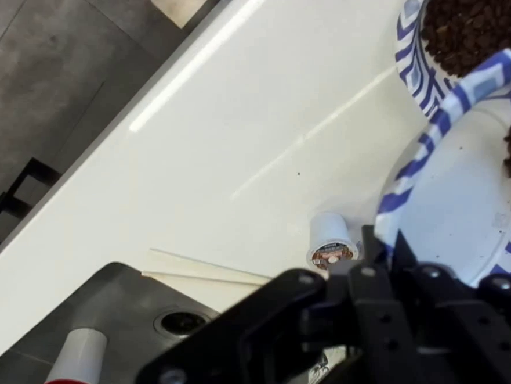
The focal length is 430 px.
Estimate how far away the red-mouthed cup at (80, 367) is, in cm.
77.6
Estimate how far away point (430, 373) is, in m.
0.088
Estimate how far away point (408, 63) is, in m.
0.298
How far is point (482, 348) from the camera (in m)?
0.087
